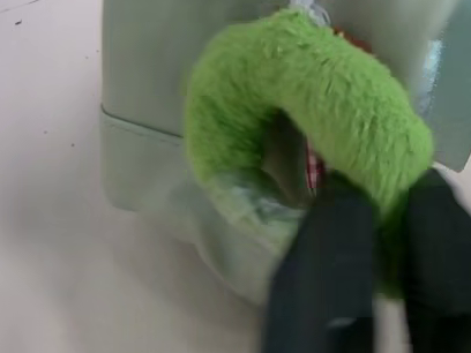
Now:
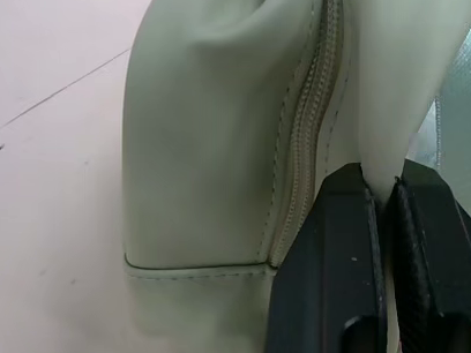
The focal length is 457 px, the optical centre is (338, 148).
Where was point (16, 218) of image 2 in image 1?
[25, 83]
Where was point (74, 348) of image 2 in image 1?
[63, 197]
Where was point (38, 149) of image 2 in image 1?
[53, 30]
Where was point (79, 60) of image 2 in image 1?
out of view
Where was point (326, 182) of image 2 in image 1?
on the gripper
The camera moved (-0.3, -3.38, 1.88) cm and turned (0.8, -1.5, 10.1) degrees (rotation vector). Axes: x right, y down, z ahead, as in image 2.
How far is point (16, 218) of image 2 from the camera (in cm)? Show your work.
In image 1: (25, 83)
Lens distortion: too large to triangulate
Depth ≈ 20.3 cm
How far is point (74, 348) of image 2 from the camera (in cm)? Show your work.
In image 1: (63, 197)
Lens distortion: too large to triangulate
Depth ≈ 16.8 cm
